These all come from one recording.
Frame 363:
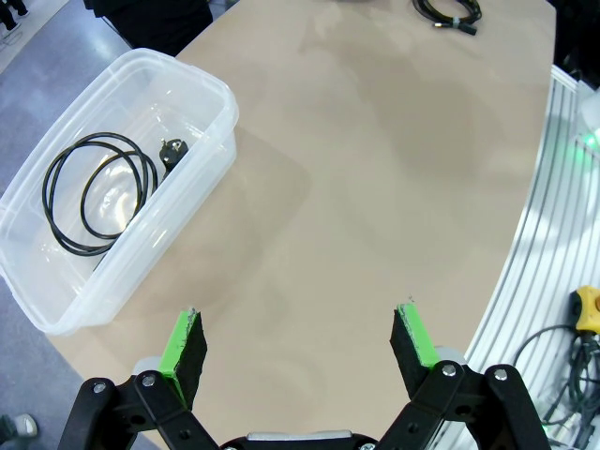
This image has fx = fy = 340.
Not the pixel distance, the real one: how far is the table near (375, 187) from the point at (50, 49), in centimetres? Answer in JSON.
{"estimate_cm": 284.5}
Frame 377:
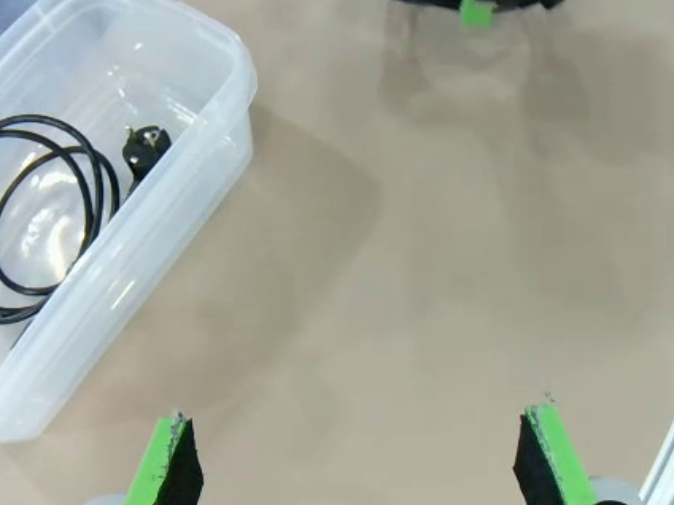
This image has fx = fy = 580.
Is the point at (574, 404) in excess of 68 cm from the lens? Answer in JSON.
{"estimate": false}
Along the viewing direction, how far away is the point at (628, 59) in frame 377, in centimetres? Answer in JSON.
{"estimate_cm": 45.9}
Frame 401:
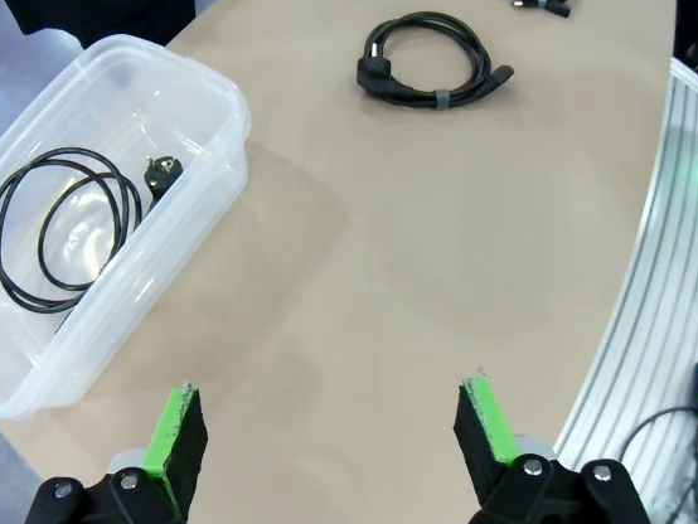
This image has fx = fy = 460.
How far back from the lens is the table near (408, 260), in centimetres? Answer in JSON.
{"estimate_cm": 41.2}
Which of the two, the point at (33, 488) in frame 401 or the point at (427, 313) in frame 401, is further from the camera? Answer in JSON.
{"estimate": "point at (33, 488) in frame 401"}
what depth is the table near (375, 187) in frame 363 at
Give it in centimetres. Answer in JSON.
{"estimate_cm": 41.9}
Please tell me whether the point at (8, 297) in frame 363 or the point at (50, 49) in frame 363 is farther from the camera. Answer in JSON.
{"estimate": "point at (50, 49) in frame 363"}
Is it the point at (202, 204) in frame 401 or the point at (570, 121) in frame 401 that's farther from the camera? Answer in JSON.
{"estimate": "point at (570, 121) in frame 401"}
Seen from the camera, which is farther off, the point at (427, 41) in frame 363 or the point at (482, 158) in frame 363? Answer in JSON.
{"estimate": "point at (427, 41) in frame 363"}
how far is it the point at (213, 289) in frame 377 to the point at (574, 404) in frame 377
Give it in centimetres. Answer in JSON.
{"estimate_cm": 26.8}
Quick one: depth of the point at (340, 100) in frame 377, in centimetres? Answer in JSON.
{"estimate_cm": 45.9}
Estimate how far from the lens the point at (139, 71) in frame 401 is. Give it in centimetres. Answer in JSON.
{"estimate_cm": 38.7}
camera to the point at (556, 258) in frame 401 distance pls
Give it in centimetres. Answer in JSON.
{"estimate_cm": 41.3}
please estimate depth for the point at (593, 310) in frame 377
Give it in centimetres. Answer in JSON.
{"estimate_cm": 38.4}
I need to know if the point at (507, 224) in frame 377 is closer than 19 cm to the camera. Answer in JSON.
{"estimate": false}
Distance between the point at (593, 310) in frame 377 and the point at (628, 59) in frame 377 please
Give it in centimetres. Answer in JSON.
{"estimate_cm": 24.5}
